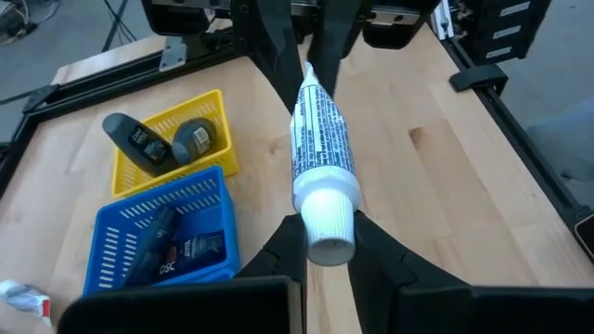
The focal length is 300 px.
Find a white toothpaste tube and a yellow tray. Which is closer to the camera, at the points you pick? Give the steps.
White toothpaste tube: pixel (327, 190), depth ≈ 9.7 cm
Yellow tray: pixel (133, 181), depth ≈ 37.2 cm
Depths: 9.7 < 37.2
Closer: white toothpaste tube
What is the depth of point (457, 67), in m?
0.39
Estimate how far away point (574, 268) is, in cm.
24.0
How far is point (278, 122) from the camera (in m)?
0.41
